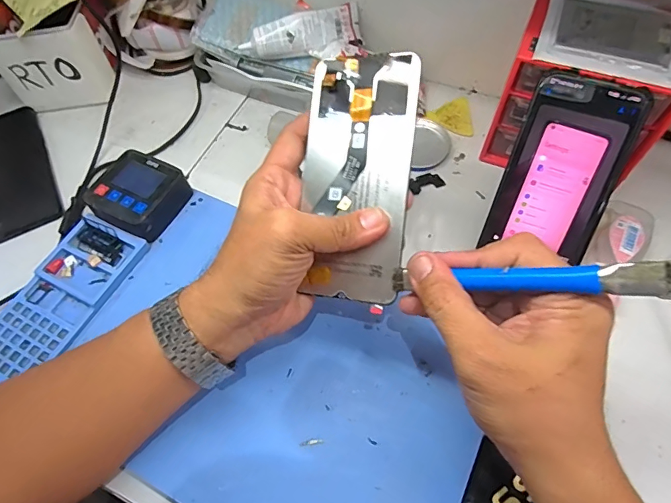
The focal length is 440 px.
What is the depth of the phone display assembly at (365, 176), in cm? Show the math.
Opposite edges: (367, 55), (345, 298)
Physical size ≈ 15.8 cm
Size in the image = sqrt((367 - 345)^2 + (298 - 55)^2) = 244 px
Depth = focal length * physical size / size in the image = 440 * 15.8 / 244 = 28.5 cm
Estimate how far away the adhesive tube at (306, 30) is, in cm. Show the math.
Opposite edges: (236, 48), (359, 26)
Physical size ≈ 12.8 cm
Size in the image = sqrt((359 - 236)^2 + (48 - 26)^2) = 125 px
Depth = focal length * physical size / size in the image = 440 * 12.8 / 125 = 45.1 cm
